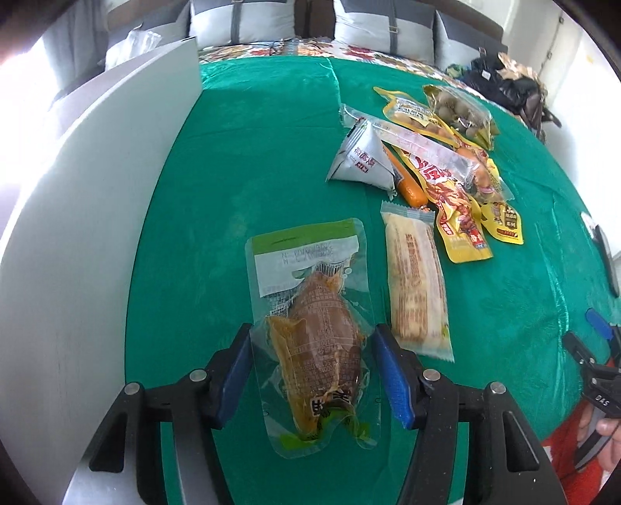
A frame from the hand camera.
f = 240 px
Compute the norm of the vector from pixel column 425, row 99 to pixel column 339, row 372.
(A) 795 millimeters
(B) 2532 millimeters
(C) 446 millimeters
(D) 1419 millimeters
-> (C)
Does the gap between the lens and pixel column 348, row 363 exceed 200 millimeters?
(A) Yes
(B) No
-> (B)
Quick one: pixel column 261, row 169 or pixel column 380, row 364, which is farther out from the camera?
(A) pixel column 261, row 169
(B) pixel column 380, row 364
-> (A)
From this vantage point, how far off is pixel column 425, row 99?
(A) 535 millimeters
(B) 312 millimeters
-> (B)
